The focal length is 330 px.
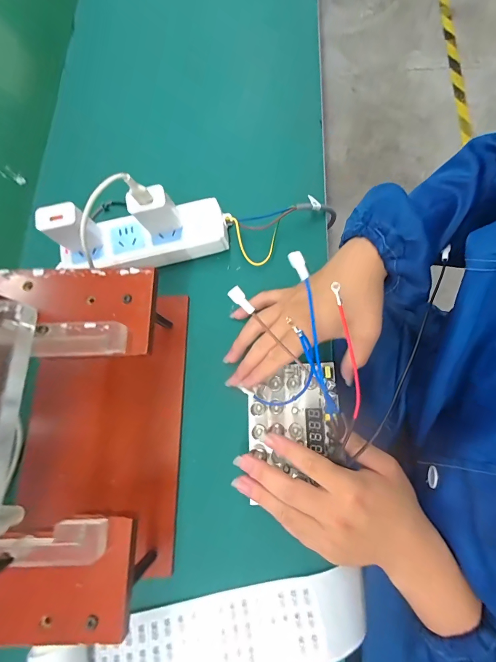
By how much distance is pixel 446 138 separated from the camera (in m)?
1.122

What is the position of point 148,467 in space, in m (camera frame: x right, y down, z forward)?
(-0.092, 0.129, 0.337)

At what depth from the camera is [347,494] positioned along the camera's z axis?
0.861 ft

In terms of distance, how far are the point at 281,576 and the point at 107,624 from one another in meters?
0.140

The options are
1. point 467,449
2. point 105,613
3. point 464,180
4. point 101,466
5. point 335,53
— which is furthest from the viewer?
point 335,53

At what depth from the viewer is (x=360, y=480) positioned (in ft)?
0.879

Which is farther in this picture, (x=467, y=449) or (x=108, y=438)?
(x=108, y=438)

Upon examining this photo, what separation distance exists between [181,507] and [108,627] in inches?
4.10

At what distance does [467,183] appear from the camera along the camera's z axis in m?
0.282

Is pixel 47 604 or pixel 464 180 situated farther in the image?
pixel 464 180

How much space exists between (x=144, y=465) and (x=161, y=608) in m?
0.117

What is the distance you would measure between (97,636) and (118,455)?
0.459ft

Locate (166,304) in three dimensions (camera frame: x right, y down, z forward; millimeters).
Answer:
(-83, -30, 362)

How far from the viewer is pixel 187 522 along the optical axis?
32.2 cm

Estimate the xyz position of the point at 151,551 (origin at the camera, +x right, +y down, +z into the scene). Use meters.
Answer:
(-0.081, 0.192, 0.310)

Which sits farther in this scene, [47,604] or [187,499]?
[187,499]

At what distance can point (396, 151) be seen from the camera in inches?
45.45

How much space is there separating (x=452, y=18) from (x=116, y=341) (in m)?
1.945

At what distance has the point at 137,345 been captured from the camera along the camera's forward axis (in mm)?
264

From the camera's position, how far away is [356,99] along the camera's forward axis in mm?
1203

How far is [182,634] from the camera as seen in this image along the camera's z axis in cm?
29.8

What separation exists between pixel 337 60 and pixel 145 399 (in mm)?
1640

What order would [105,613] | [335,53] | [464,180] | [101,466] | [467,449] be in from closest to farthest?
[105,613]
[467,449]
[464,180]
[101,466]
[335,53]
